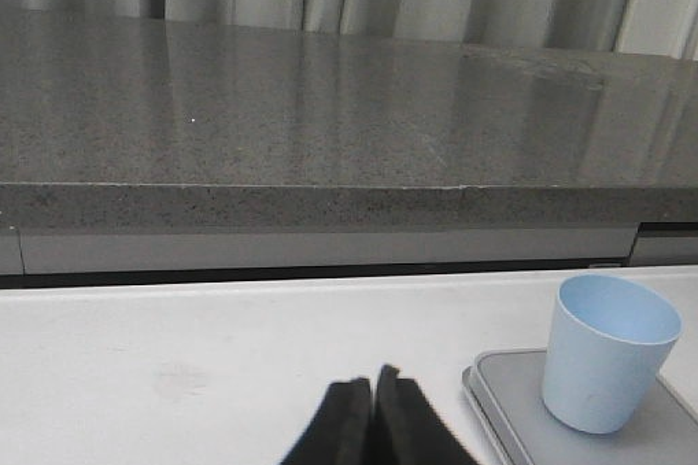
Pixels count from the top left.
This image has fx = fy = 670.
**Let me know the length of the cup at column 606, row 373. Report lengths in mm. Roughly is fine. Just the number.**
101

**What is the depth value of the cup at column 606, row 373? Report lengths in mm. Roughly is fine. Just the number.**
400

